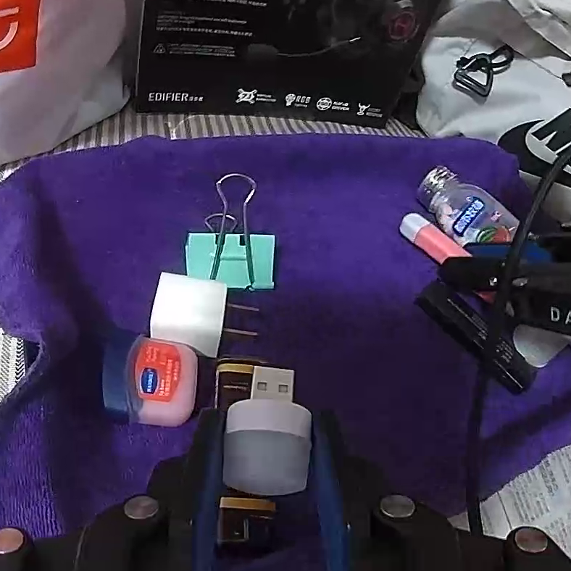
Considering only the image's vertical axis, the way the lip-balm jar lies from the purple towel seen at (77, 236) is down.
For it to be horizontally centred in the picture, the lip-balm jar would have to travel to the right.
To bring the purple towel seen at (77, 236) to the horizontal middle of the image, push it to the right.
